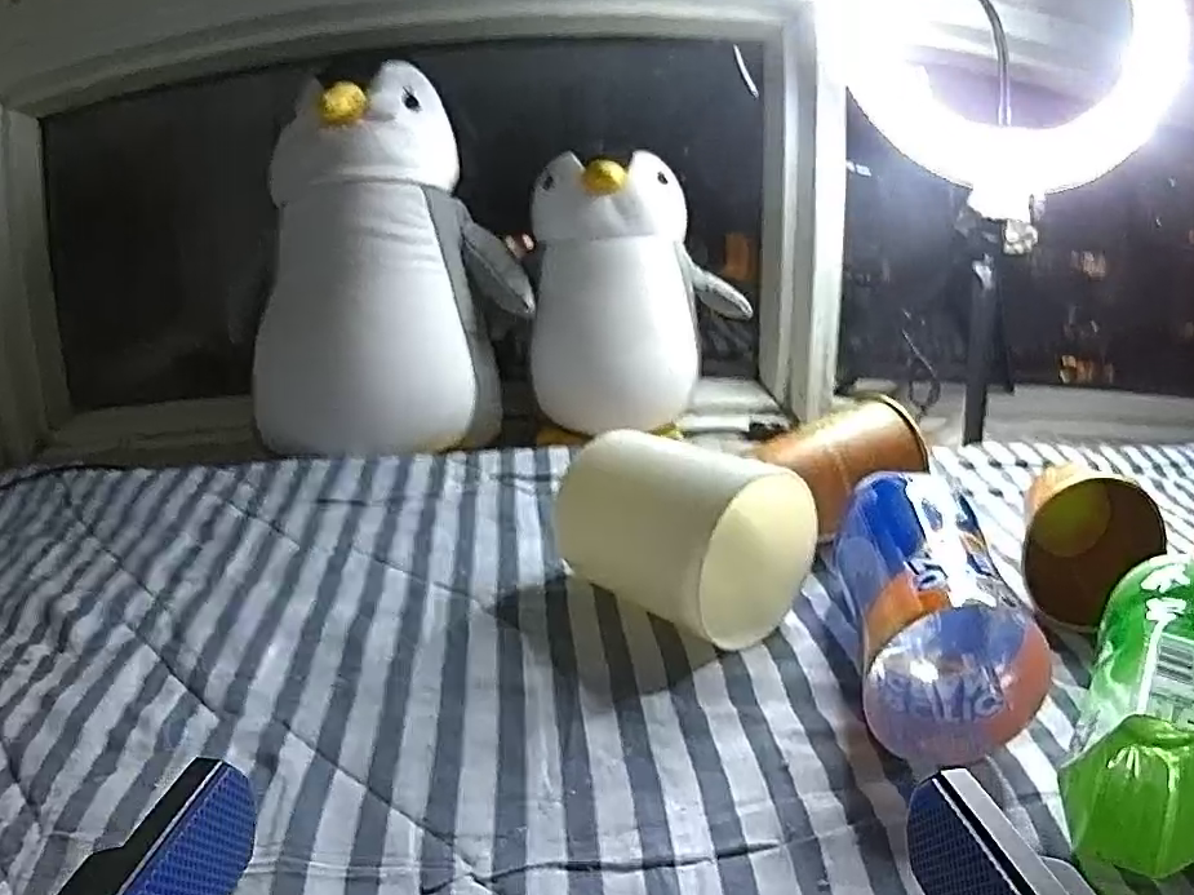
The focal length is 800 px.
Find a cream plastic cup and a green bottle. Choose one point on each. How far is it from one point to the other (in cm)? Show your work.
Cream plastic cup: at (696, 534), depth ≈ 29.1 cm
Green bottle: at (1148, 784), depth ≈ 17.9 cm
Difference in the image plane ≈ 14.2 cm
Depth difference = 29.1 - 17.9 = 11.2 cm
Straight-line distance = √(difference in the image plane² + depth difference²) = √(14.2² + 11.2²) = 18.1 cm
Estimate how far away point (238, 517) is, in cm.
43.6
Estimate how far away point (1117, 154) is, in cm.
42.8
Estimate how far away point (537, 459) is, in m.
0.498
